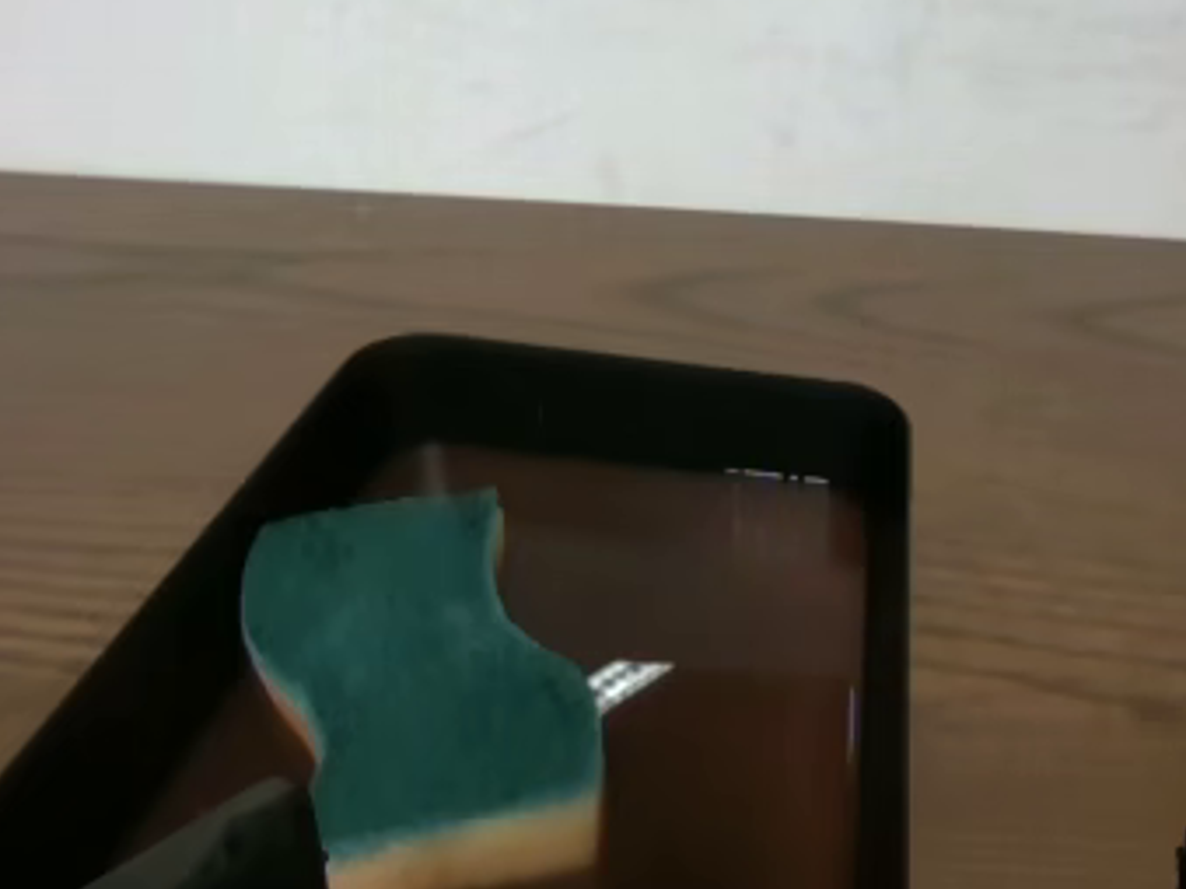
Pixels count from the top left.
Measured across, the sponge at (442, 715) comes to 0.060 metres.
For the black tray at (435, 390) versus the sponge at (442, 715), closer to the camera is the sponge.
